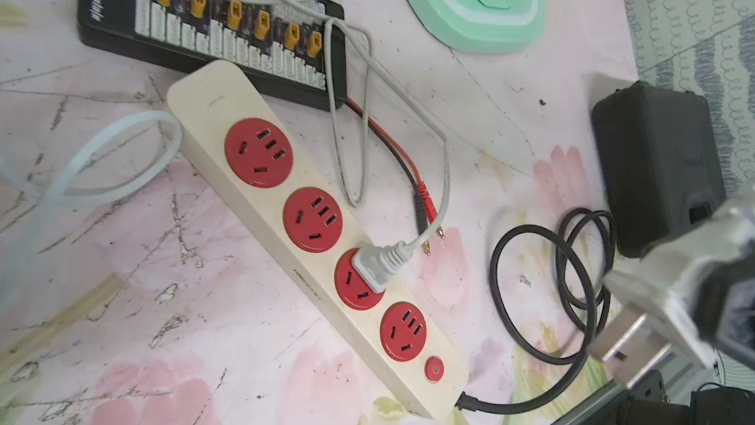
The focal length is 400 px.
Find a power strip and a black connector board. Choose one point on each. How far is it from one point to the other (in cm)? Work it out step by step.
Power strip: pixel (238, 147), depth ≈ 21.9 cm
Black connector board: pixel (154, 15), depth ≈ 21.3 cm
Gap in the image plane ≈ 7.6 cm
Depth gap = 21.9 - 21.3 = 0.6 cm
Straight-line distance = √(gap in the image plane² + depth gap²) = √(7.6² + 0.6²) = 7.6 cm
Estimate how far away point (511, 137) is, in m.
0.410
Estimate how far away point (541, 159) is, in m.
0.438
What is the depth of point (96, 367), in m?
0.198
